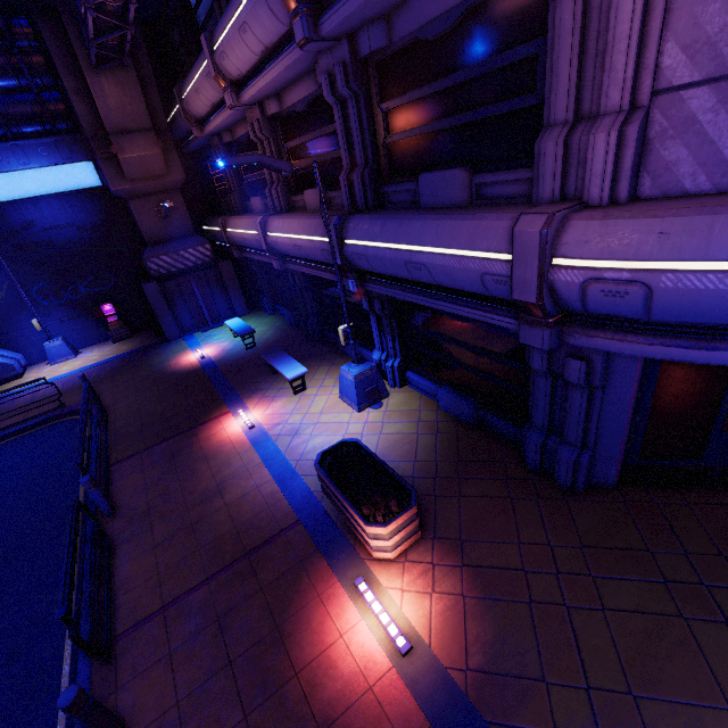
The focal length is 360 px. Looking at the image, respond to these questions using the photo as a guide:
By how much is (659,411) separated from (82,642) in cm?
880

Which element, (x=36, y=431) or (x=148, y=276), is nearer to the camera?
(x=36, y=431)

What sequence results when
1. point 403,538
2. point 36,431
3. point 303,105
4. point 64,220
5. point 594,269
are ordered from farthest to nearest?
point 64,220
point 36,431
point 303,105
point 403,538
point 594,269

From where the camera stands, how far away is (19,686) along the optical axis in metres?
5.38

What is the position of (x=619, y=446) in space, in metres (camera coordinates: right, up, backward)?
(4.12, -1.33, -5.88)

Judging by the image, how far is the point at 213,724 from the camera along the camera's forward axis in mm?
4445

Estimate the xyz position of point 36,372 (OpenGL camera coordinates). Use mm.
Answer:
(-14951, -390, -16641)

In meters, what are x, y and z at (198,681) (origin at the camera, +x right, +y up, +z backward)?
(-2.21, -4.25, -4.86)

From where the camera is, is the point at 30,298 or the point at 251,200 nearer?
the point at 251,200

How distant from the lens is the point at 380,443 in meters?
8.37

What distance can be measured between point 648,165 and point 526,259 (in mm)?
1529

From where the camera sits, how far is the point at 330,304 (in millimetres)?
12992

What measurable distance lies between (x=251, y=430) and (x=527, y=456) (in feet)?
21.9

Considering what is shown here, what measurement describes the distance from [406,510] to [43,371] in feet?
62.0

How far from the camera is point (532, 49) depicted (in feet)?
15.2

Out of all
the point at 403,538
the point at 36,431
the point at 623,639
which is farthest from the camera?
the point at 36,431

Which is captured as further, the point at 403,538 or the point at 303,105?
the point at 303,105

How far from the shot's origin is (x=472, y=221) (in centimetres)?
517

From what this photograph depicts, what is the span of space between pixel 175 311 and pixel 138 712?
50.3ft

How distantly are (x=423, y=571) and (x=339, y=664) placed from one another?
1.68 metres

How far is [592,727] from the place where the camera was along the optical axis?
3.86 metres

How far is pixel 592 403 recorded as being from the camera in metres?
5.61

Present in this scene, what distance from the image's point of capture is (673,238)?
136 inches
